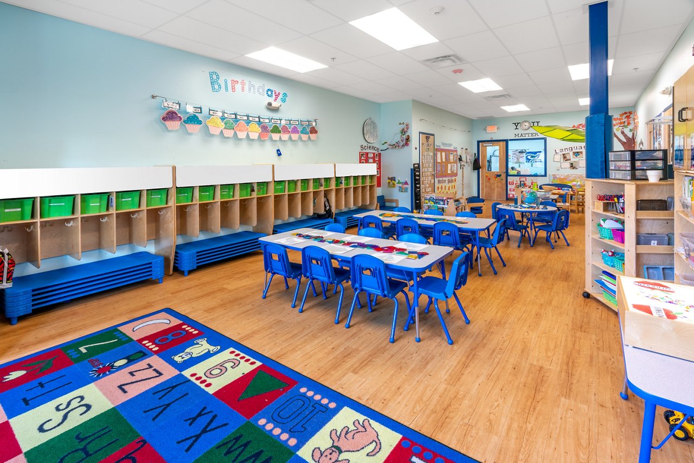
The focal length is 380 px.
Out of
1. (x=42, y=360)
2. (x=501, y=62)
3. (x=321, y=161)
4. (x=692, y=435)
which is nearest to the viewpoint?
(x=692, y=435)

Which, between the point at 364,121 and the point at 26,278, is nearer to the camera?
the point at 26,278

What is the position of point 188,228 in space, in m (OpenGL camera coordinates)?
(-2.34, 0.04, -5.57)

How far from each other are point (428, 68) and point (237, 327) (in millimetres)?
5283

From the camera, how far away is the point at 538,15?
14.2 ft

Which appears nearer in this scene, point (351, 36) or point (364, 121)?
point (351, 36)

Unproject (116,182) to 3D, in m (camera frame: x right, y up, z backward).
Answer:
(-2.73, 0.58, -4.46)

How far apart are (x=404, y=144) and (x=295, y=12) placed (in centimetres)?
580

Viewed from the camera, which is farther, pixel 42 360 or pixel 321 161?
pixel 321 161

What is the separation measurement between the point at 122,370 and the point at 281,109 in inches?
213

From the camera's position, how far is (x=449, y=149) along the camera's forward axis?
11891 mm

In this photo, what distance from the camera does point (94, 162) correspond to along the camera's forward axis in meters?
4.68

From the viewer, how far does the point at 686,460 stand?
1.91 m

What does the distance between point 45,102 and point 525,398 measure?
551 cm

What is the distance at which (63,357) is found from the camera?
3010 mm

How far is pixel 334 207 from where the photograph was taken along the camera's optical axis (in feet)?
25.7

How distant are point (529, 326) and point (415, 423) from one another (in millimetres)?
1843

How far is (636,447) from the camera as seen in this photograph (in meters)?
1.99

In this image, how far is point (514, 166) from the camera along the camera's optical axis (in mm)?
13312

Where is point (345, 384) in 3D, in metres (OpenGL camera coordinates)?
(-0.01, -1.06, -2.62)

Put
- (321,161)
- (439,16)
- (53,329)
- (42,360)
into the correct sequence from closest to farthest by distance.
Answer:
(42,360) < (53,329) < (439,16) < (321,161)

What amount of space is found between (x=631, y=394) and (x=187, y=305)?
397 centimetres

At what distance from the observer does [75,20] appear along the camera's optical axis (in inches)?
173
